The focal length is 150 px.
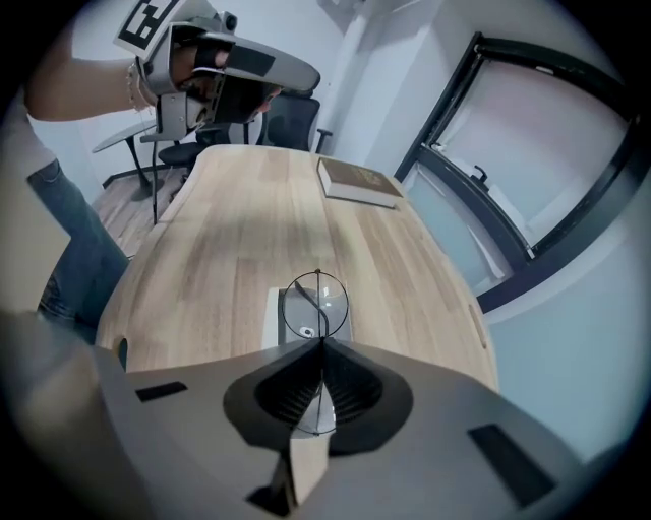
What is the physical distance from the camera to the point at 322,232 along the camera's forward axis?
276mm

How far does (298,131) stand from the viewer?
3.336 ft

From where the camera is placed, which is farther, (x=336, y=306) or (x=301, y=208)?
(x=301, y=208)

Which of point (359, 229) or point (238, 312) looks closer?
point (238, 312)

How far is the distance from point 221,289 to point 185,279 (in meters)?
0.055

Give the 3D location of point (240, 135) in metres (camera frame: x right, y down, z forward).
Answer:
(-0.769, -1.153, 1.054)

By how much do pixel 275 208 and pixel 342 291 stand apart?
198 mm

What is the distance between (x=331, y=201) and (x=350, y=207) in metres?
0.048

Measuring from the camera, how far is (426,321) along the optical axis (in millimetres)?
229

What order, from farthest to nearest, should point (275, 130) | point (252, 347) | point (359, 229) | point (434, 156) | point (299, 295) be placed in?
point (275, 130) > point (434, 156) > point (359, 229) > point (299, 295) > point (252, 347)

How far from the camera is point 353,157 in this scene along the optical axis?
931mm

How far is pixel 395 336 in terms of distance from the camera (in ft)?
0.653

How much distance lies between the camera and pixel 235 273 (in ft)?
0.617

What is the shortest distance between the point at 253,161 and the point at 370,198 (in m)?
0.342

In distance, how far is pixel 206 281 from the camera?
169 mm

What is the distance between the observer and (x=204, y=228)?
0.211 metres

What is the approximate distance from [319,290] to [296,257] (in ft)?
0.206

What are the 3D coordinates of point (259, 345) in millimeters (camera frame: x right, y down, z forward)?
(-72, 93, 150)

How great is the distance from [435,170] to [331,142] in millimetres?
1093

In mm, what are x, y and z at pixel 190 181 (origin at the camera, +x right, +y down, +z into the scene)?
(-313, -189, 265)

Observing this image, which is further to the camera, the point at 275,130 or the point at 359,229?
the point at 275,130

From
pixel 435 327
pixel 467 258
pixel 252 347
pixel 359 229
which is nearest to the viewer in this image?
pixel 252 347

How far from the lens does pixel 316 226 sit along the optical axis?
27.9cm
